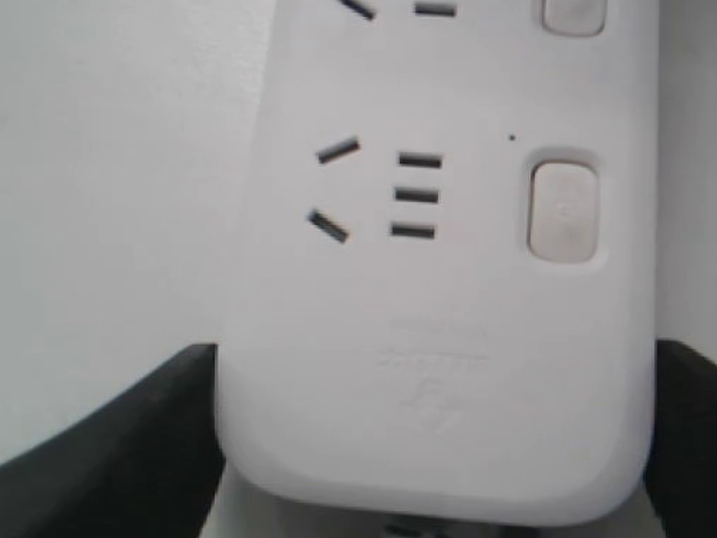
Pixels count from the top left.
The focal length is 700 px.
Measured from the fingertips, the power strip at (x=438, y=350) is 1.7 centimeters away.
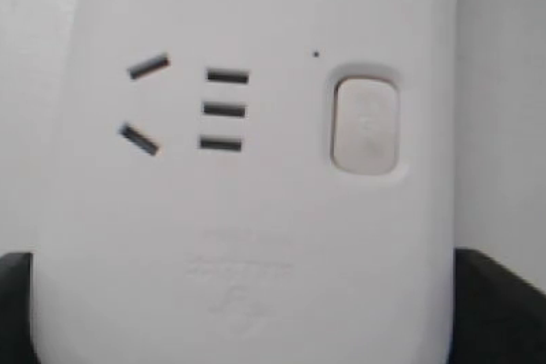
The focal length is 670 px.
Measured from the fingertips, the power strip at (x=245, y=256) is 1.8 centimeters away.
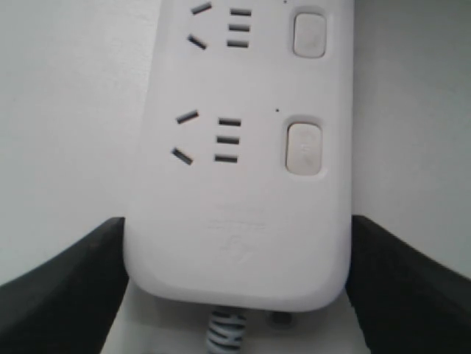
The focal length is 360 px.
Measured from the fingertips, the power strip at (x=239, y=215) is 1.9 centimeters away.
